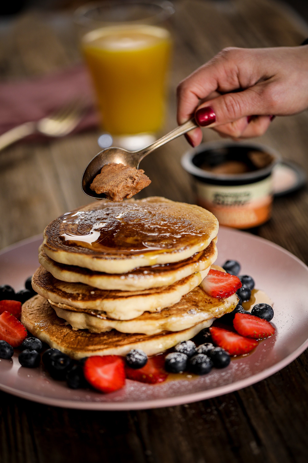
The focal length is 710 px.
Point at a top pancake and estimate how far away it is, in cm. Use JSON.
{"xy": [129, 234], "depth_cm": 44.4}
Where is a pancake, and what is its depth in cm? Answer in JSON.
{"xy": [94, 341], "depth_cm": 43.1}
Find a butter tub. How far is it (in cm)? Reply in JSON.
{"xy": [233, 180], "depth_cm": 57.8}
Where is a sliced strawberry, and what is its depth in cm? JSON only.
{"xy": [232, 341], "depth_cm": 42.2}
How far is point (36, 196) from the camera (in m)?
0.692
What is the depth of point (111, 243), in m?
0.436
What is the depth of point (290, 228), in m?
0.611
